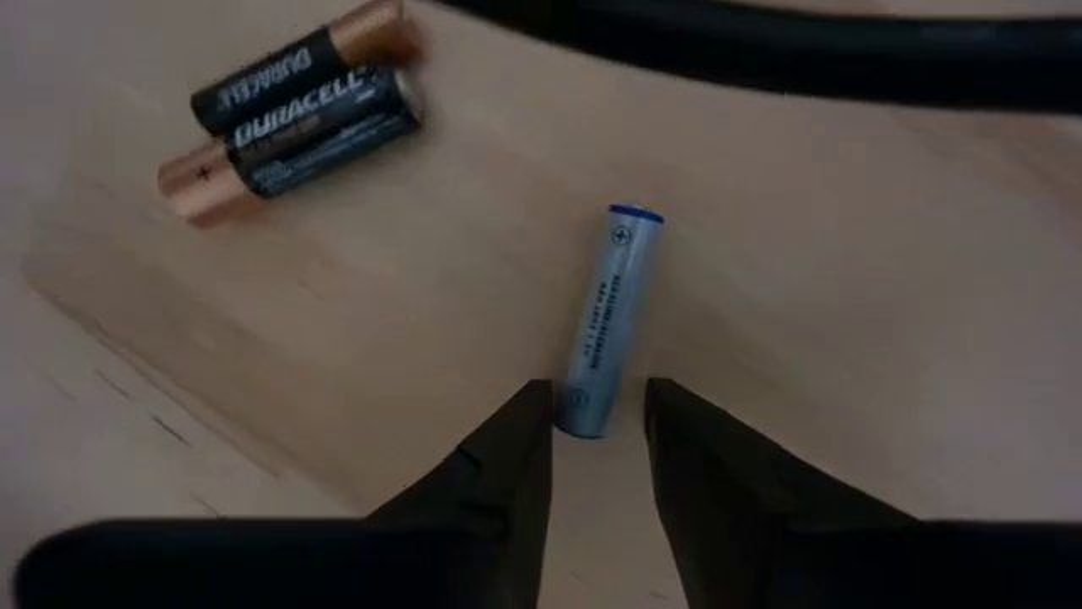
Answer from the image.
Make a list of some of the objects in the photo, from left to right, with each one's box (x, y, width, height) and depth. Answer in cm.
- black copper Duracell battery: [191, 0, 228, 135]; 9.5 cm
- black copper Duracell battery: [225, 66, 196, 132]; 9.5 cm
- silver AAA battery: [556, 205, 108, 233]; 9.7 cm

